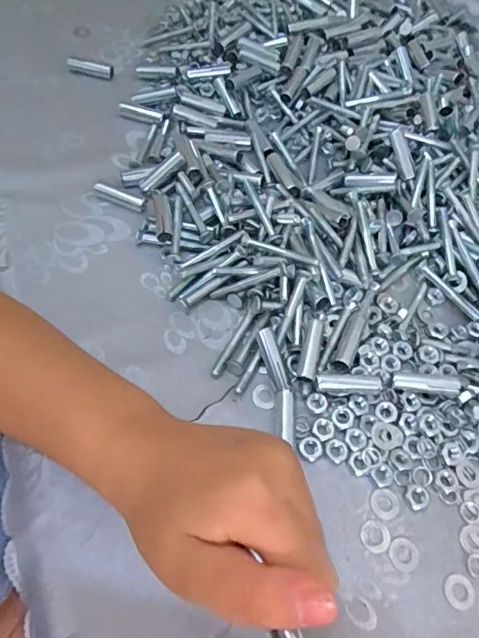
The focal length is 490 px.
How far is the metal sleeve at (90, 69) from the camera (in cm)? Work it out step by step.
Edges: (67, 64), (114, 74)
Real size: about 4.3 cm
Size in the image = sqrt((114 - 67)^2 + (74 - 64)^2) = 48 px
Distance = focal length * real size / size in the image = 490 * 4.3 / 48 = 43.9 cm
